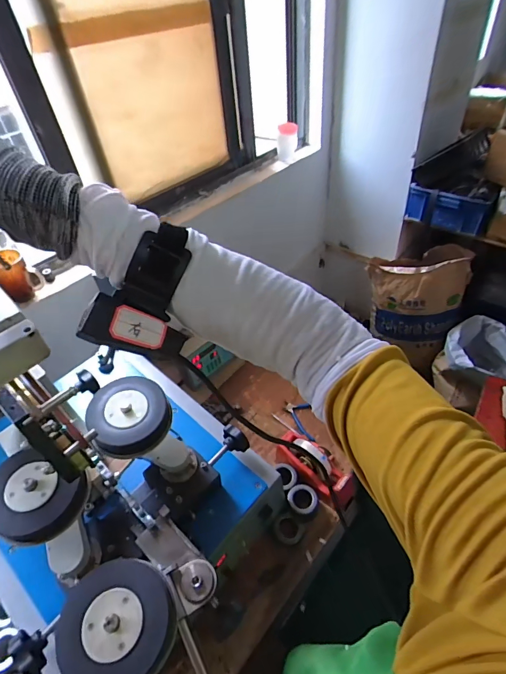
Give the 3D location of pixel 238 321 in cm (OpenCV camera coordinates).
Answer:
(-1.0, -1.2, 28.0)

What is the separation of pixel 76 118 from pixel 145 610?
1081mm

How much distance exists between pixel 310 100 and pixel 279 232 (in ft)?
2.295

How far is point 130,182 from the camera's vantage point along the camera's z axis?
1.158 m

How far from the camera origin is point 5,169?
0.750 feet

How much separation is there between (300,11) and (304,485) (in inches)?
60.75

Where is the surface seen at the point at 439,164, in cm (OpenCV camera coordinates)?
(65.0, -60.4, 131.7)

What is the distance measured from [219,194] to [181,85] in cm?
34.2

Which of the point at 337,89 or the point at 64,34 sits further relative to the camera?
the point at 337,89

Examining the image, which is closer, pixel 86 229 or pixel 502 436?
pixel 86 229

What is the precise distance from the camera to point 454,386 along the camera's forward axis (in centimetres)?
173.1

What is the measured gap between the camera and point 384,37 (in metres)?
1.290

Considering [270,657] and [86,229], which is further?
[270,657]

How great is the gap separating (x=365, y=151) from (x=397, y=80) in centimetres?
26.3

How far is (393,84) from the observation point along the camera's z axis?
132.0 centimetres

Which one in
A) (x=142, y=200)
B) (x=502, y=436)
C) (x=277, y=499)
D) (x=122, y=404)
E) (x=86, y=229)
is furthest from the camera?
(x=142, y=200)

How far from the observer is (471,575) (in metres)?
0.197

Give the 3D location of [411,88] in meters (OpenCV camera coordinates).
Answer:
(0.534, -0.836, 1.267)

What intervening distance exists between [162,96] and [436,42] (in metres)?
0.852

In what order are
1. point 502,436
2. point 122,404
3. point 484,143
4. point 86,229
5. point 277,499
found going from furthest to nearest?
point 484,143 > point 502,436 > point 277,499 > point 122,404 > point 86,229

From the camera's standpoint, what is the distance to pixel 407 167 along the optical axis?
4.545 ft

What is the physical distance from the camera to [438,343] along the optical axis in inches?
64.31

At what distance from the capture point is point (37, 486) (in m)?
0.545
